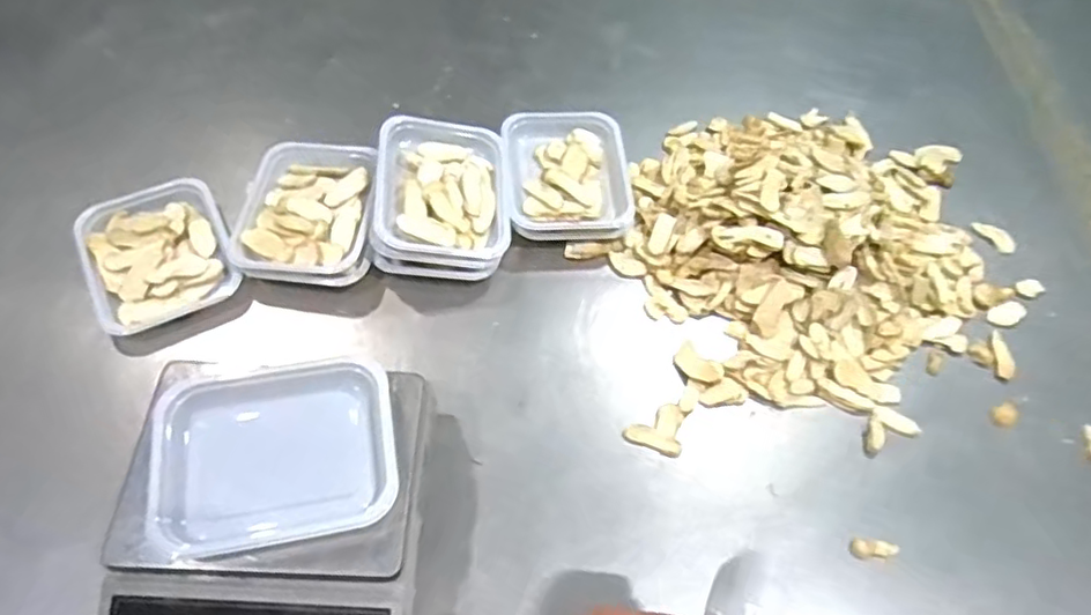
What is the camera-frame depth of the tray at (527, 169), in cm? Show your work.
Edges: (506, 177), (629, 177)
True size across the view ≈ 12.1 cm
Apparent size = 629 - 506 = 123 px
Focal length ≈ 720 px
Depth = focal length · true size / apparent size = 720 · 12.1 / 123 = 70.8 cm
